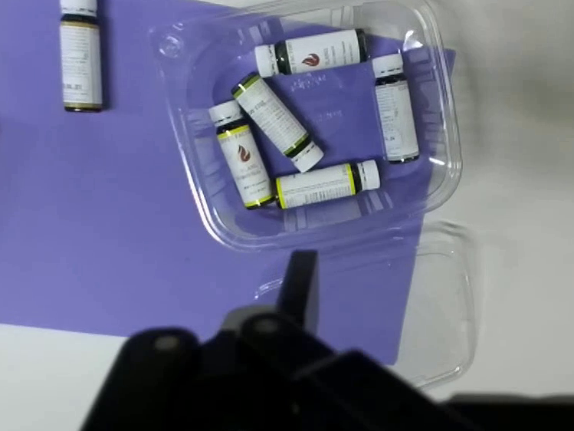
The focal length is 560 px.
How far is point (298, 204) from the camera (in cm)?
42.2
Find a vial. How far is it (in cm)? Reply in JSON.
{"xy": [262, 106], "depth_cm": 40.0}
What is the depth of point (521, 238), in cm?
46.9
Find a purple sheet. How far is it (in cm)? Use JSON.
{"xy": [106, 263], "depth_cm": 42.6}
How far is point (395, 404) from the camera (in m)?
0.086
